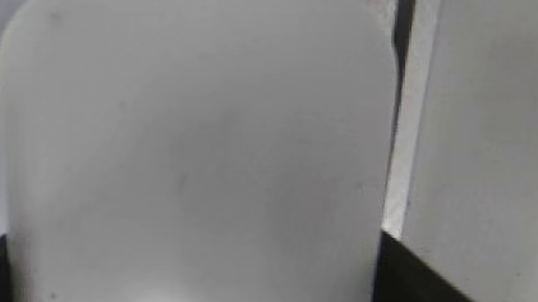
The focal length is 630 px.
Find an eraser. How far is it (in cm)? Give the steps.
Pixel: (196, 216)
Endpoints: (9, 222), (378, 222)
Size in pixels = 378 − 9 = 369 px
Real size ≈ 5.8 cm
Distance from the camera = focal length × real size / size in pixels = 630 × 5.8 / 369 = 9.9 cm
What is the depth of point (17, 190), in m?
0.096
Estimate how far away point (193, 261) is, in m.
0.098
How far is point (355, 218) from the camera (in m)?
0.098
